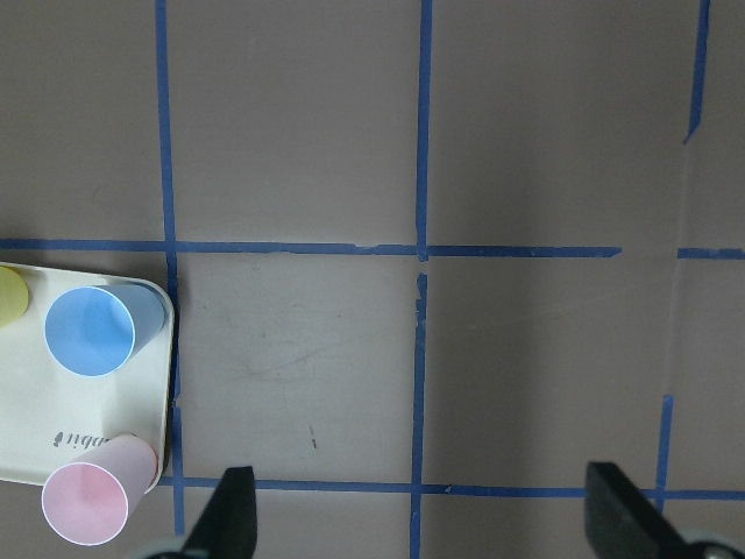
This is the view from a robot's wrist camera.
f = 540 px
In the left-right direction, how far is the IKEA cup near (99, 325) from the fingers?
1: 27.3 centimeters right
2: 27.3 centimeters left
2
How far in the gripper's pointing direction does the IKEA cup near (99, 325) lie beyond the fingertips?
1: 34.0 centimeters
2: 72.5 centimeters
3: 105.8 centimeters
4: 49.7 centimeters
1
